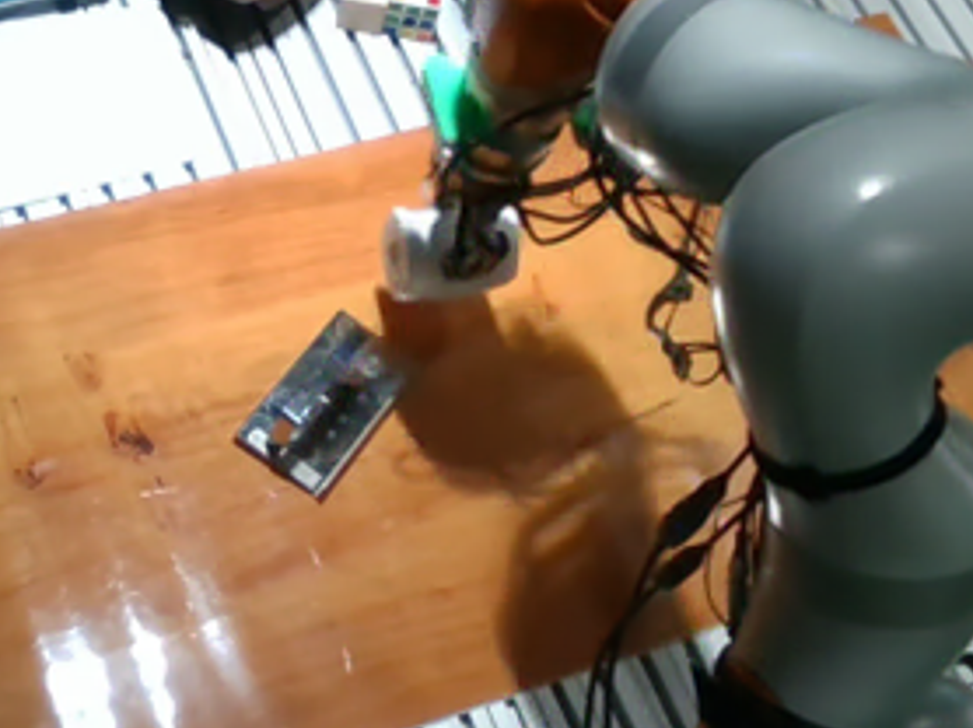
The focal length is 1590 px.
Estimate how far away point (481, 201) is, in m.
1.339
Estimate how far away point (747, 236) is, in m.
0.802
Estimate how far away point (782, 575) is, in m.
0.927
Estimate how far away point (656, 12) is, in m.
0.963
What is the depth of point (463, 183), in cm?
132.8
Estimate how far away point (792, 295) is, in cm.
78.4
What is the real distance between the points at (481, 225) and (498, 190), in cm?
4.7
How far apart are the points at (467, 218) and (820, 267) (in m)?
0.629
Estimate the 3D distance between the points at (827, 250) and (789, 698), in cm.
29.4
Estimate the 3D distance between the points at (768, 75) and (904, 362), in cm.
20.3
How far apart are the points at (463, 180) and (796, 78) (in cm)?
44.7
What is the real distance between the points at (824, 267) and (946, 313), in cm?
6.8
